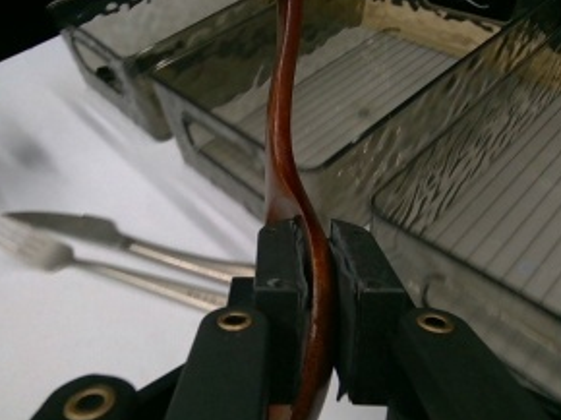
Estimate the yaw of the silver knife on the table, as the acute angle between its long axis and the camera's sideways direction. 22°
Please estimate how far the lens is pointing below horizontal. 48°
